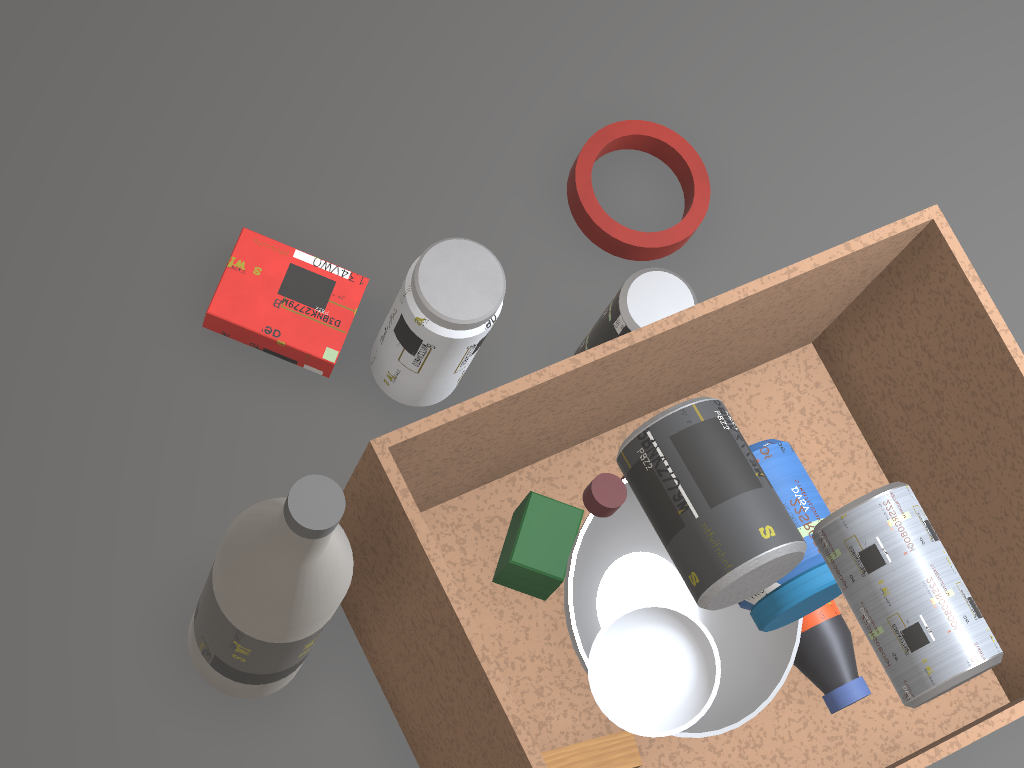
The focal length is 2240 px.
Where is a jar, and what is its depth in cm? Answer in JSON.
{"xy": [438, 321], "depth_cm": 137.5}
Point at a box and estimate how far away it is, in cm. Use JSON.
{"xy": [285, 302], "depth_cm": 148.5}
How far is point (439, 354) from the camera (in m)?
1.41
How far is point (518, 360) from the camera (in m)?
1.54
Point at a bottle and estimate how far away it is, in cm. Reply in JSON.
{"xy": [272, 590], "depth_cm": 122.4}
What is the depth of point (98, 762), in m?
1.38
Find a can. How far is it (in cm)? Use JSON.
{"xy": [906, 594], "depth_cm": 130.6}
